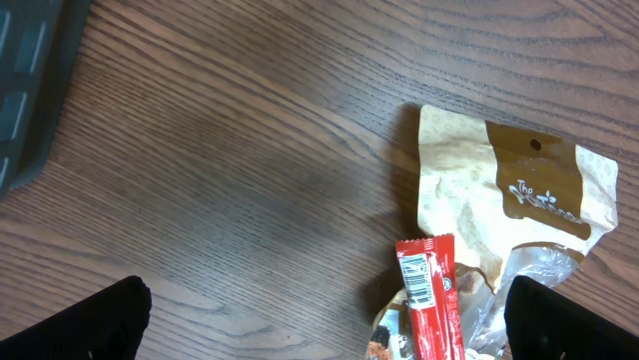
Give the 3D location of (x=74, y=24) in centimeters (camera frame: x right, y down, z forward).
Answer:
(-14.3, -9.1, 18.6)

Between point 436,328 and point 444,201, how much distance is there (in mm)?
77

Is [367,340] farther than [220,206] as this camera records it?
Yes

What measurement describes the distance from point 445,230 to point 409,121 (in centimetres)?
7.4

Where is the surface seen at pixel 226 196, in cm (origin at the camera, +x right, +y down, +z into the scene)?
(-6.5, 1.1, 22.2)

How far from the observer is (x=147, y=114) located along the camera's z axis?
20.8 centimetres

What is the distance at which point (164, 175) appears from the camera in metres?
0.22

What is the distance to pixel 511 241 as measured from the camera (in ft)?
0.62

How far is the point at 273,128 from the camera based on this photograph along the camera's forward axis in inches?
8.37

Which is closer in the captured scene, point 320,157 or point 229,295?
point 320,157

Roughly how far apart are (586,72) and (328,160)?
18.0 cm

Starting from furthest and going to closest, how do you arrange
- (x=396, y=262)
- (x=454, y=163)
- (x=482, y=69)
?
1. (x=396, y=262)
2. (x=482, y=69)
3. (x=454, y=163)

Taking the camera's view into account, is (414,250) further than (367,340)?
No

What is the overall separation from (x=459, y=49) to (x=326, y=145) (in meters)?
0.10

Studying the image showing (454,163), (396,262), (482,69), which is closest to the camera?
(454,163)

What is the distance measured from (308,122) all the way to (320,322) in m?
0.15

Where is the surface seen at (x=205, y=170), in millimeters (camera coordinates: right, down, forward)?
(-78, -7, 217)

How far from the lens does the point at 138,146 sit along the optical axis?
0.21 metres

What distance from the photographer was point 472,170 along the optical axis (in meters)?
0.19

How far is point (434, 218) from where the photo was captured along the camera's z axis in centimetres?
19.1

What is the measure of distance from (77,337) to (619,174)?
1.023 feet

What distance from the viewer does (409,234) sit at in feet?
0.76

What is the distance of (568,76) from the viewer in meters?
0.21
